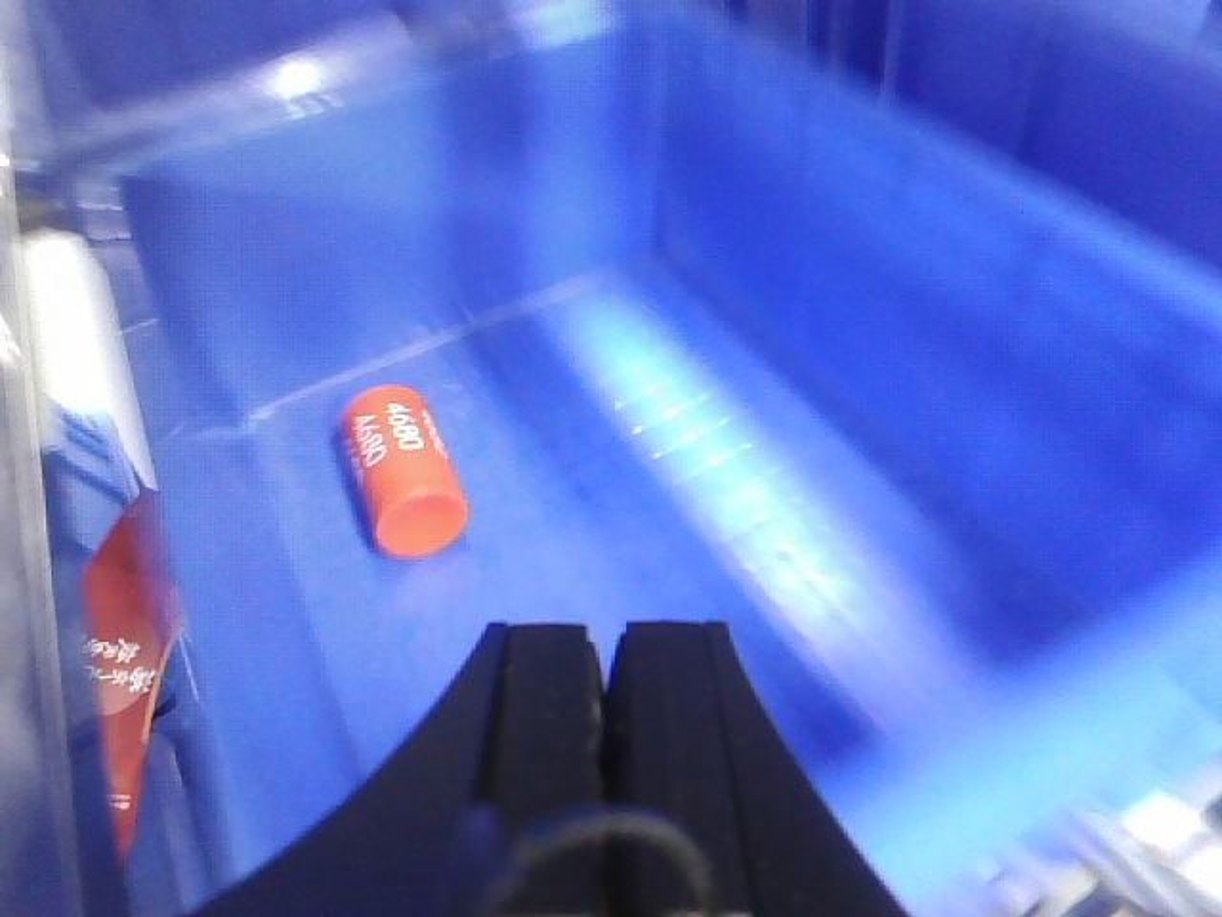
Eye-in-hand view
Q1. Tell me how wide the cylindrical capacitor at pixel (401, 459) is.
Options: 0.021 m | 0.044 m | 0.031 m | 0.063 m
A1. 0.044 m

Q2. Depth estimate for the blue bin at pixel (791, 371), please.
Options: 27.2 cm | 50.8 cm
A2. 50.8 cm

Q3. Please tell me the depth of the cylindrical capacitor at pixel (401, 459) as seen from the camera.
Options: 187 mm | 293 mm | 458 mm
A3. 458 mm

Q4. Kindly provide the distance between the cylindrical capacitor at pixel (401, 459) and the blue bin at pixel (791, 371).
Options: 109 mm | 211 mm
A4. 211 mm

